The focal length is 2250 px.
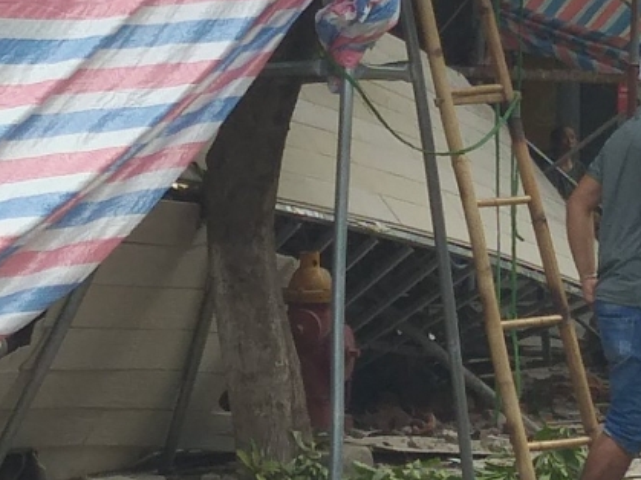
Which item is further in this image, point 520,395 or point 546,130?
point 546,130

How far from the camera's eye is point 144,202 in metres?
7.41

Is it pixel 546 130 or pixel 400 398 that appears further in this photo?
pixel 546 130

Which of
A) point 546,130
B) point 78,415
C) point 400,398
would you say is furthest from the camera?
point 546,130

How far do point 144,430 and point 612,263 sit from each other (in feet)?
10.1

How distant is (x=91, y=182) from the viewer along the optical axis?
23.8ft

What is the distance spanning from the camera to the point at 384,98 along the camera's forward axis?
1244 cm

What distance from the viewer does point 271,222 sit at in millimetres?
9769

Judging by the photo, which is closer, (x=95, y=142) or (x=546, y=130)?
(x=95, y=142)

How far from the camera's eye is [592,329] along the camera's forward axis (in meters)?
13.2

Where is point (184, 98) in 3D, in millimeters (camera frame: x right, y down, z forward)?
(-458, -476, 7593)

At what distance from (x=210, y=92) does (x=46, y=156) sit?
74cm

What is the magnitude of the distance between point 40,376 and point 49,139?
2.46m

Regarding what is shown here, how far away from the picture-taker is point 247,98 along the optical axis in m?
9.50

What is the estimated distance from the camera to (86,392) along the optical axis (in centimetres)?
1006

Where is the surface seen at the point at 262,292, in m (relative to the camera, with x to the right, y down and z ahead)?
(-0.25, 0.23, 9.72)

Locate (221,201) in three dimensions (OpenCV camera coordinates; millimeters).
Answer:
(-426, -168, 9681)

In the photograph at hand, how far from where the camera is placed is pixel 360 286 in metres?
11.2

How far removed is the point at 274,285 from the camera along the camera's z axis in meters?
9.79

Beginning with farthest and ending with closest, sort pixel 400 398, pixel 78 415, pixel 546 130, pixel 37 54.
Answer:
pixel 546 130
pixel 400 398
pixel 78 415
pixel 37 54

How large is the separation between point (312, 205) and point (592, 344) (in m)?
3.84

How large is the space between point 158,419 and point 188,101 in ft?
10.5

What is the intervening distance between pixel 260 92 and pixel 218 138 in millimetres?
320
